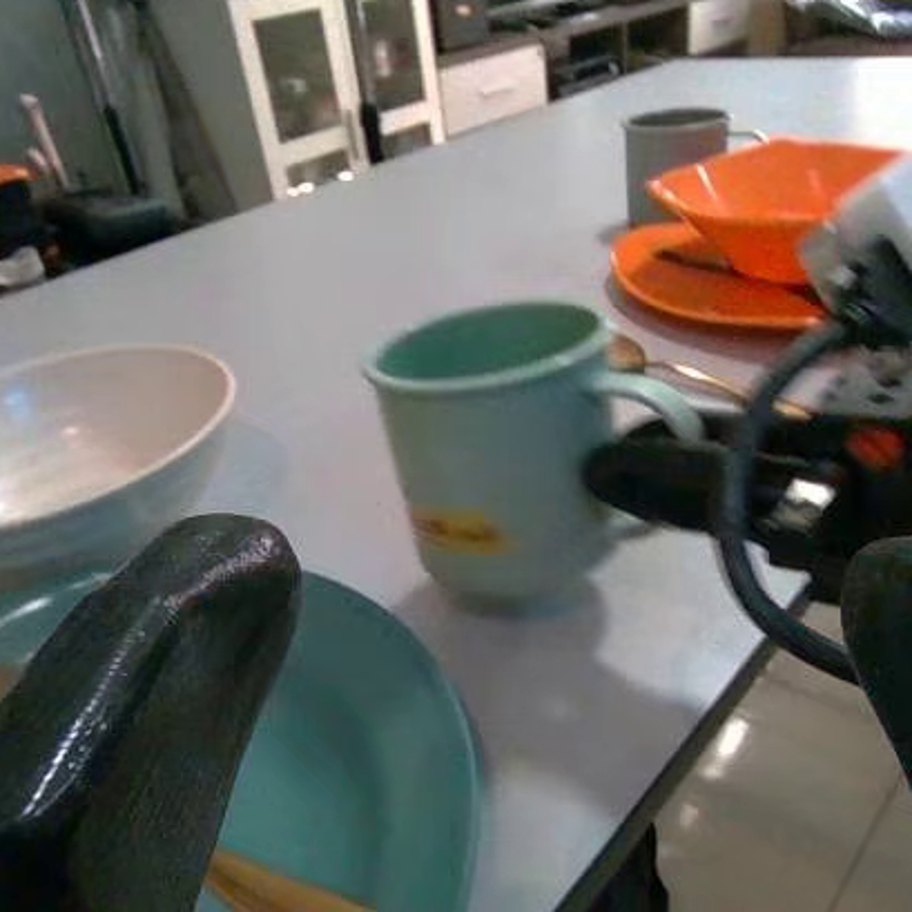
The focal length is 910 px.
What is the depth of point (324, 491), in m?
0.392
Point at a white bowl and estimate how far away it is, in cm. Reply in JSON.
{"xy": [45, 467], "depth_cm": 38.3}
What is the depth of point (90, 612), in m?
0.073
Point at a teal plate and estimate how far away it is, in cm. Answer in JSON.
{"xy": [357, 783], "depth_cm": 24.3}
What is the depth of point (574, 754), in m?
0.260
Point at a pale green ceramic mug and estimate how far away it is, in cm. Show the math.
Location: (496, 393)
Opposite edges: (401, 485), (686, 402)
Size in pixels = sqrt((686 - 401)^2 + (485 - 402)^2) = 297 px
Physical size: about 9.3 cm
Distance = focal length * physical size / size in pixels = 910 * 9.3 / 297 = 28.5 cm
